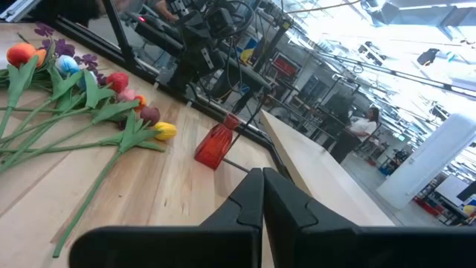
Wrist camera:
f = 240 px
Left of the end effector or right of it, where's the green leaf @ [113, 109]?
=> left
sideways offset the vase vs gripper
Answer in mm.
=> left: 61 mm
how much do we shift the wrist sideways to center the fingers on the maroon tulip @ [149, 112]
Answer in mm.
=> left: 182 mm
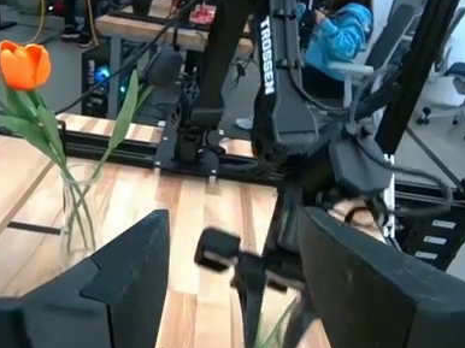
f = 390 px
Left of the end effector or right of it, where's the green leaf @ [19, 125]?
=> left
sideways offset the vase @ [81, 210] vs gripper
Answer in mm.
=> left: 169 mm
